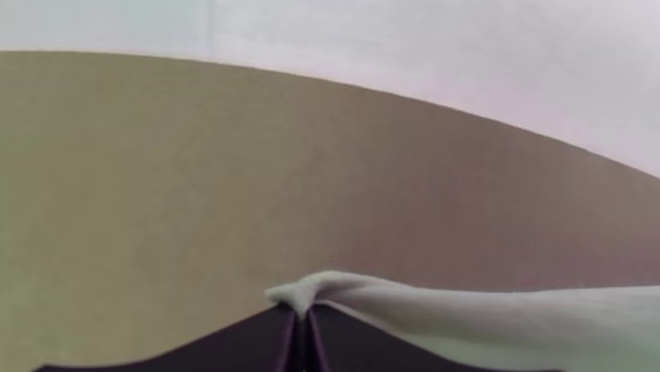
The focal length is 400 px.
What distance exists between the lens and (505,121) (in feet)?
1.018

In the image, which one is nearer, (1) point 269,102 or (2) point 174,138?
(2) point 174,138

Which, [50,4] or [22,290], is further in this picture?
[50,4]

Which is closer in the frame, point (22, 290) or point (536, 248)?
point (22, 290)

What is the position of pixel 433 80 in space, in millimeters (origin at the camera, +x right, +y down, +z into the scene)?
(77, -78, 283)

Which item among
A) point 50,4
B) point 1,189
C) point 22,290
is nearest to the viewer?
point 22,290

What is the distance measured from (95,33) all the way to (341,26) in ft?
0.579

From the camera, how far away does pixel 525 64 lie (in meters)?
0.264

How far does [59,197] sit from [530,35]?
0.316m

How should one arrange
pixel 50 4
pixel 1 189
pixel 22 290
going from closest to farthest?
pixel 22 290, pixel 1 189, pixel 50 4

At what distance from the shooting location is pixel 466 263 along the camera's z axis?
0.712ft

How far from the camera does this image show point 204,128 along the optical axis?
22.6 cm

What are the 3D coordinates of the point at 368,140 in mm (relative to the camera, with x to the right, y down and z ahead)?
(24, -28, 246)

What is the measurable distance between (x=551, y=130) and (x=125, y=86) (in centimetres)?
33.8

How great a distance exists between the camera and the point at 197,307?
6.87 inches

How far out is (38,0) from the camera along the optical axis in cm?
20.9

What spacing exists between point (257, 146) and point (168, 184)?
0.055 m

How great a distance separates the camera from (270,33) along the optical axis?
9.97 inches

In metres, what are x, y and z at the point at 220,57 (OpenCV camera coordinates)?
(-0.076, -0.092, 0.267)

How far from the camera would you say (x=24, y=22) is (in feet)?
0.728

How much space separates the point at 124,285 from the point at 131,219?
3.6cm

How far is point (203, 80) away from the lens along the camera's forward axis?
24.4 centimetres

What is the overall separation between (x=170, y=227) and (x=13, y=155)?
0.120 m
